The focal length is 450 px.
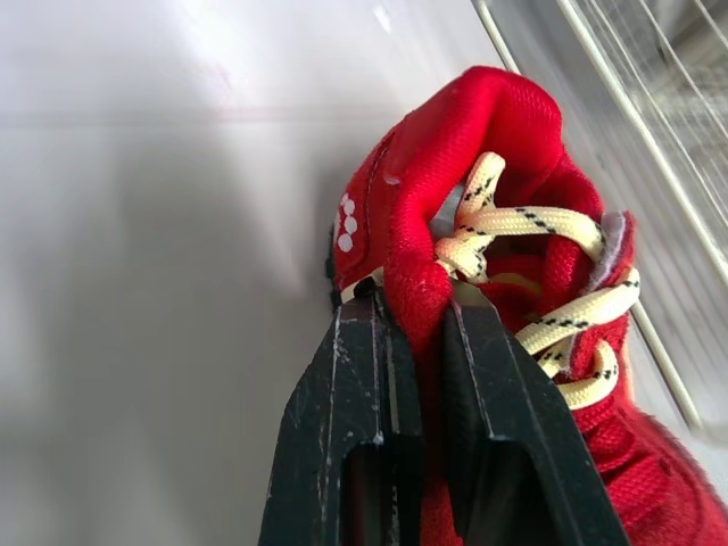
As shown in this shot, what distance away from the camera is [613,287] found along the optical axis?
87mm

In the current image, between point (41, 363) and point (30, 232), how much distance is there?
3.0 centimetres

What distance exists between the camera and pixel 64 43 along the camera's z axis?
120 millimetres

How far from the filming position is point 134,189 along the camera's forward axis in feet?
0.369

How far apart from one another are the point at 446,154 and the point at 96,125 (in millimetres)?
90

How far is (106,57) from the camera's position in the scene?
0.124 meters

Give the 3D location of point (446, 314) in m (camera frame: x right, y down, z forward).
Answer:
(0.014, 0.008, 0.077)

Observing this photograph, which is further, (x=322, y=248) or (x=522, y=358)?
(x=322, y=248)

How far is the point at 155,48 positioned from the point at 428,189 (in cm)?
9.8

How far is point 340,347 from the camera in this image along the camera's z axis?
0.224 ft

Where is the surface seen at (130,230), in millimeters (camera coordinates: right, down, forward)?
(-57, -9, 108)

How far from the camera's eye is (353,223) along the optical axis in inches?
4.60

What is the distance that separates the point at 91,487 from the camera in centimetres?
8.5

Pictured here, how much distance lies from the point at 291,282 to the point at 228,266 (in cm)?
1.7

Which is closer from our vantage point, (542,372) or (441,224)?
(542,372)

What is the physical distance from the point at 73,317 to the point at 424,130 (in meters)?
0.087

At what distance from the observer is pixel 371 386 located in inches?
2.45

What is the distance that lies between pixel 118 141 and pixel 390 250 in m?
0.080

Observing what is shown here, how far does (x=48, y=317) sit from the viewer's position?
93 millimetres

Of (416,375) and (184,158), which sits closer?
(416,375)

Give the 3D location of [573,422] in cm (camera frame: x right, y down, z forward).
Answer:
(2.8, 2.1, 6.0)

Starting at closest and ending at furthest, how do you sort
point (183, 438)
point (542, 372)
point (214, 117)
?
1. point (542, 372)
2. point (183, 438)
3. point (214, 117)

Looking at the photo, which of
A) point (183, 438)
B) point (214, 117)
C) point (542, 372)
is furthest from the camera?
point (214, 117)
